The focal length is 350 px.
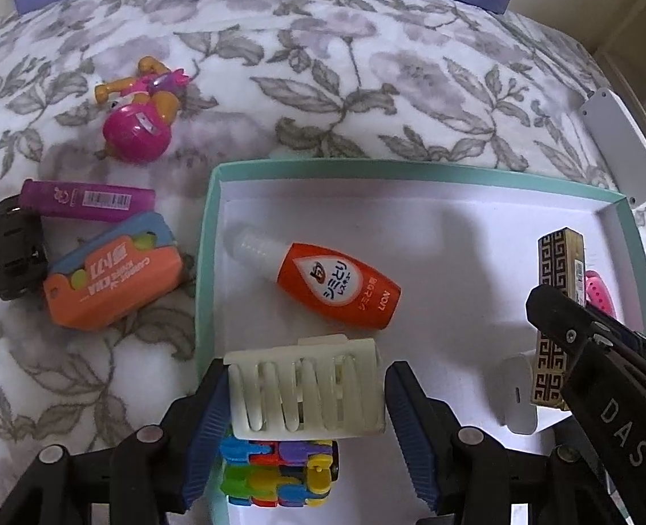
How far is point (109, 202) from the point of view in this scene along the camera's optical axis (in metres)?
0.15

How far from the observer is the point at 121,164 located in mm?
169

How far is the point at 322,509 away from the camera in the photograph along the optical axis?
13.0 centimetres

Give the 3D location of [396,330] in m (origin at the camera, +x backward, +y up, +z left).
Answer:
(-0.161, -0.032, -0.035)

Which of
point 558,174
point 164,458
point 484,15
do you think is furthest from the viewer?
point 484,15

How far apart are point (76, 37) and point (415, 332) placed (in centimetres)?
35.1

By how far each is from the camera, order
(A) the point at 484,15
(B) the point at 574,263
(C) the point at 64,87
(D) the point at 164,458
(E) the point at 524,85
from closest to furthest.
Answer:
(D) the point at 164,458 < (B) the point at 574,263 < (C) the point at 64,87 < (E) the point at 524,85 < (A) the point at 484,15

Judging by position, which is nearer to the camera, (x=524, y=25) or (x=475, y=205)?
(x=475, y=205)

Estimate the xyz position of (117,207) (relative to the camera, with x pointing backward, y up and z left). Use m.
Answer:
(-0.150, 0.028, 0.101)

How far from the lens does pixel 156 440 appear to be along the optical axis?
0.07 meters

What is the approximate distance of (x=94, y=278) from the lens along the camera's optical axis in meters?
0.13

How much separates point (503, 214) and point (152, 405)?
21.7 centimetres

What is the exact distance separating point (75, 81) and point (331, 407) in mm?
262

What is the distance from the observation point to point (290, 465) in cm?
10.6

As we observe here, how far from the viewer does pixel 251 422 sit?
105 millimetres

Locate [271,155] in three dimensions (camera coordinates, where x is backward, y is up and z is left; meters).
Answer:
(-0.184, 0.058, 0.027)

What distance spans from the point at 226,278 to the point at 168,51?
0.555ft

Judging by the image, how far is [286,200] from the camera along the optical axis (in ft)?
0.57

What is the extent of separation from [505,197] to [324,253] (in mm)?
125

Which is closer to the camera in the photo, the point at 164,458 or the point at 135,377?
the point at 164,458

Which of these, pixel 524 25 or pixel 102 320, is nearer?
pixel 102 320

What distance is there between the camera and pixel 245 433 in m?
0.10

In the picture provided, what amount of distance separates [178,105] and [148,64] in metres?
0.05
